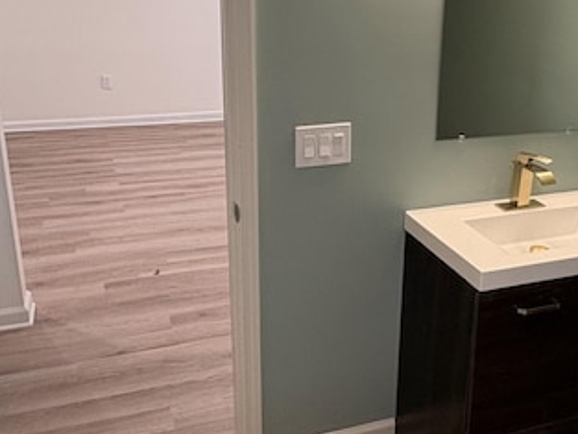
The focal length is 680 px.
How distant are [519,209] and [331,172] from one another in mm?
647

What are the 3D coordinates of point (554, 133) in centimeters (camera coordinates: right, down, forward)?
(90, -28, 220)

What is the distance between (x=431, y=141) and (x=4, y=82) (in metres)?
5.48

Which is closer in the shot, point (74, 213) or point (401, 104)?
point (401, 104)

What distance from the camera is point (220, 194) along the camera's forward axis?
4.96m

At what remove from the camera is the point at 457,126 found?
2.08 metres

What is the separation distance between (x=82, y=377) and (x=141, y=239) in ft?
4.74

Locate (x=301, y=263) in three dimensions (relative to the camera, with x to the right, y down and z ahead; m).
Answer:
(0.04, 0.14, 2.10)

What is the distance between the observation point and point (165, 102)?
7.00 metres

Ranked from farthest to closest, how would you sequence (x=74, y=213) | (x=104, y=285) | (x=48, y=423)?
(x=74, y=213), (x=104, y=285), (x=48, y=423)

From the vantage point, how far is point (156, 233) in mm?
4337

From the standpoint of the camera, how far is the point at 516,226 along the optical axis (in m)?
2.14

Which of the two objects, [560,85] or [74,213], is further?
[74,213]

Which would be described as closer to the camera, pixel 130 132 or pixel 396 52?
pixel 396 52

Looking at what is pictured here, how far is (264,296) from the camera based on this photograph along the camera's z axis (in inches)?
82.9

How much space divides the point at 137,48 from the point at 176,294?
12.7 ft

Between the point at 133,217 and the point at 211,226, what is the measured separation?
0.55m

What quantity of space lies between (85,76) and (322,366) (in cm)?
520

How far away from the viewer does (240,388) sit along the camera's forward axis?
7.25 feet

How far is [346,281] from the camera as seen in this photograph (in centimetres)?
216

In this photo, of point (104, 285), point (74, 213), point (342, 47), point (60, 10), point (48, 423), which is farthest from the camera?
point (60, 10)

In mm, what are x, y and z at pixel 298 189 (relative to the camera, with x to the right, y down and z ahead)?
(31, -83, 2011)

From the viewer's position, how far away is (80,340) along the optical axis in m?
3.17
